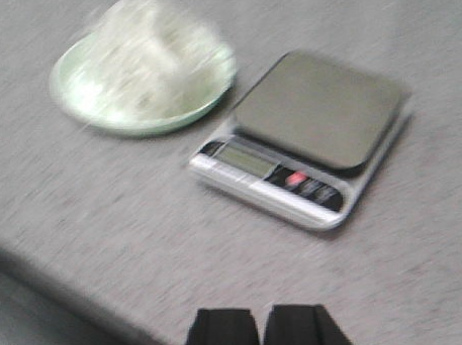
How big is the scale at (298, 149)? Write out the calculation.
Physical span ≈ 14.2 cm
Edge pixels: (244, 95), (371, 175)
Apparent span = sqrt((371 - 244)^2 + (175 - 95)^2) = 150 px
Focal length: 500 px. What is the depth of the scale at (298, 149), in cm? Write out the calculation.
Distance from the camera = focal length * physical span / apparent span = 500 * 14.2 / 150 = 47.3 cm
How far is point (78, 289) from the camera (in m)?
0.38
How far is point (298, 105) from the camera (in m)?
0.47
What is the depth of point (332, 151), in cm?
43.1
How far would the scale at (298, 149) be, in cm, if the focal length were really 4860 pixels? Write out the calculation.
Distance from the camera = focal length * physical span / apparent span = 4860 * 14.2 / 150 = 460.1 cm
